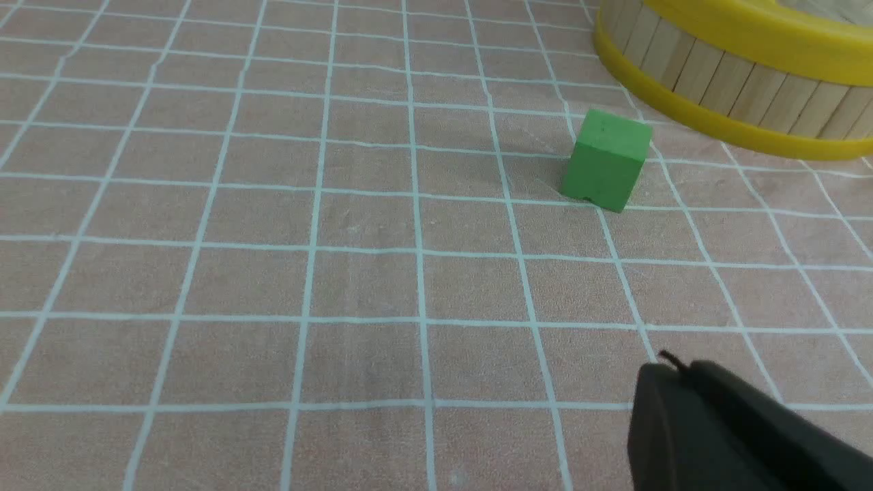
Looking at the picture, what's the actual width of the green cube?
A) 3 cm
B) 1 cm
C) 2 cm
A) 3 cm
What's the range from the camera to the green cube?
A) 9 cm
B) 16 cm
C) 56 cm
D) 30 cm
D) 30 cm
